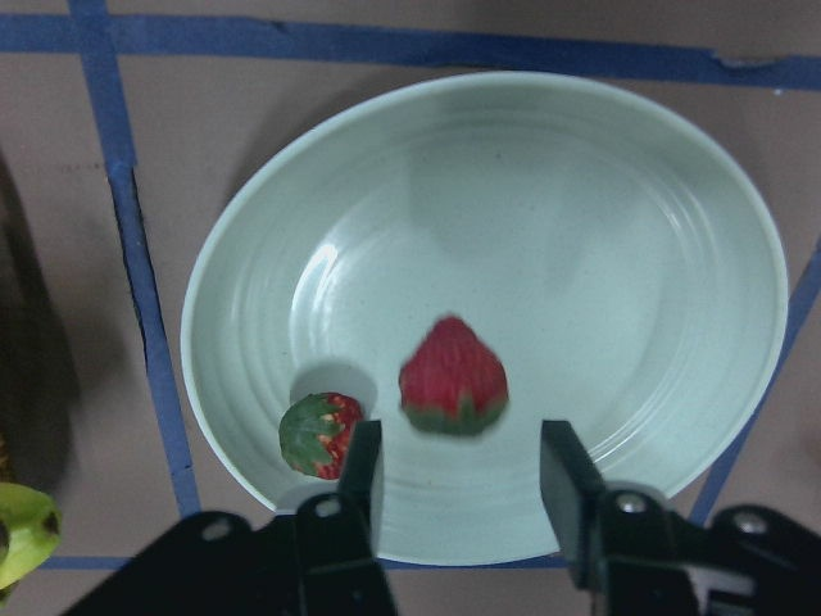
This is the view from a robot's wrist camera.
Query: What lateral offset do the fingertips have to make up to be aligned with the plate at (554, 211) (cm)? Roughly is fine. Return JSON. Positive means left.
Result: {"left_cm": -3}
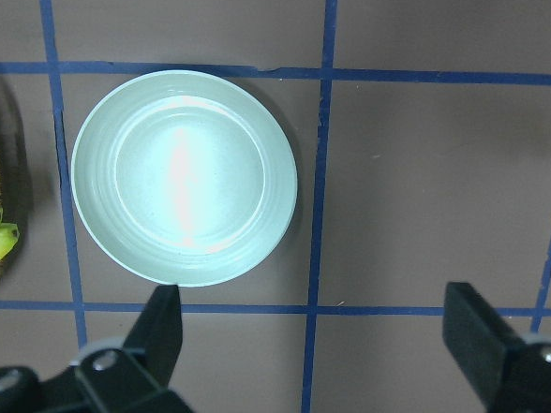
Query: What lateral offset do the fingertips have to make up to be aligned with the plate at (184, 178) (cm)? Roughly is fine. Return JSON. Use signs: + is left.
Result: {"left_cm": 11}
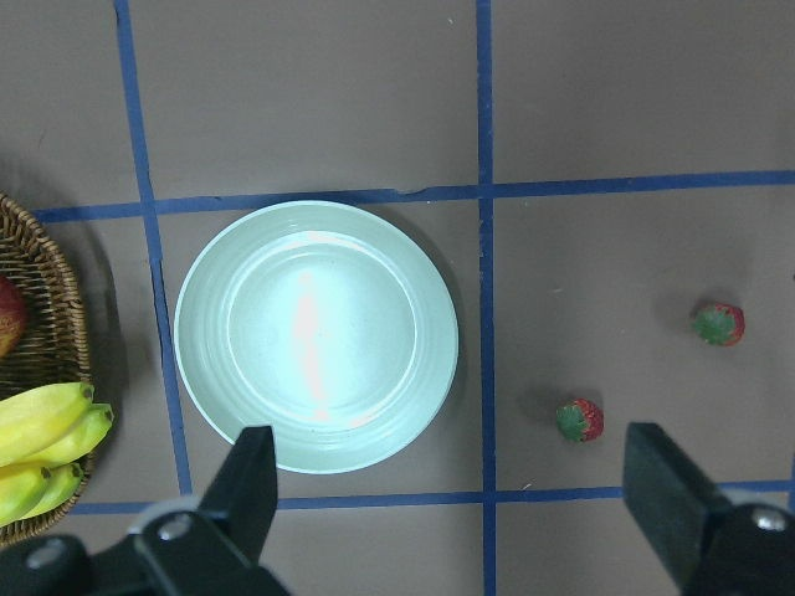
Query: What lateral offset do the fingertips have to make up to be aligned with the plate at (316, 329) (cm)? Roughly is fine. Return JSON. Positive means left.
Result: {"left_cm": 8}
